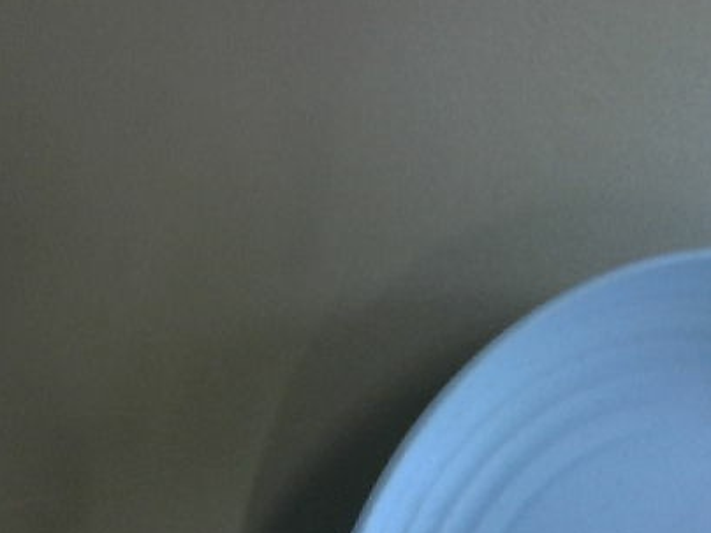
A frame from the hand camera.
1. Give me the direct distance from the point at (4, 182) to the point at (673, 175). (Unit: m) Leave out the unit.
0.18
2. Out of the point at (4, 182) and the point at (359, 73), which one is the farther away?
point at (359, 73)
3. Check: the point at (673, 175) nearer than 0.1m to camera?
No
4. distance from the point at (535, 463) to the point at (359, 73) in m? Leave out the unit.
0.11
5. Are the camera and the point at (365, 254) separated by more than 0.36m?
No
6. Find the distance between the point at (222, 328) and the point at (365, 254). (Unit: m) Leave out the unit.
0.04
